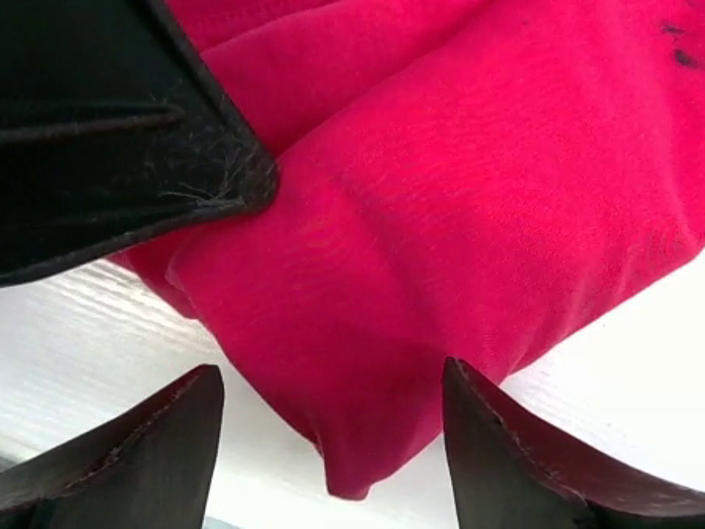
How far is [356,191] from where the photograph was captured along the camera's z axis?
0.512ft

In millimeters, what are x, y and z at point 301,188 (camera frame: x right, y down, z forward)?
(-13, -19, 156)

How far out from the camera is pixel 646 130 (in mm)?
167

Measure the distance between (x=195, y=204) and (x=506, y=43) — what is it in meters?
0.091

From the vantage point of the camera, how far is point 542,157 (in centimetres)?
16.4

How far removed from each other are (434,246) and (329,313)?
32 millimetres

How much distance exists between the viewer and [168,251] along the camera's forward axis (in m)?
0.179

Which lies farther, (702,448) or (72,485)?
(702,448)

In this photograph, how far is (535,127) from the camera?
16.3 cm

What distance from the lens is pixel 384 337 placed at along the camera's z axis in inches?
6.44

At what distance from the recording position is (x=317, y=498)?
219mm

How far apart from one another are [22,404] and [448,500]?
0.503 ft

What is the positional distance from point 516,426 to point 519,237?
0.242 ft

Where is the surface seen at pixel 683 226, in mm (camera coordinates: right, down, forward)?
(92, -11, 172)

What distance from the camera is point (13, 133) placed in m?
0.097

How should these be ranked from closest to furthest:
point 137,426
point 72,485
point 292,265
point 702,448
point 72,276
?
point 72,485 < point 137,426 < point 292,265 < point 72,276 < point 702,448

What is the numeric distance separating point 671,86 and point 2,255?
0.167 metres

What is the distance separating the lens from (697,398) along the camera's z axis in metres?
0.223

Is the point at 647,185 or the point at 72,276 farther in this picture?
the point at 72,276

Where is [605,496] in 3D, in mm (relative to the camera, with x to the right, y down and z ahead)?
(29, 27, 70)

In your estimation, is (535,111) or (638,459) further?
(638,459)

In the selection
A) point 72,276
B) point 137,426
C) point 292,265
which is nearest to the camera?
point 137,426

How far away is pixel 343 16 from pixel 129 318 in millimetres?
117
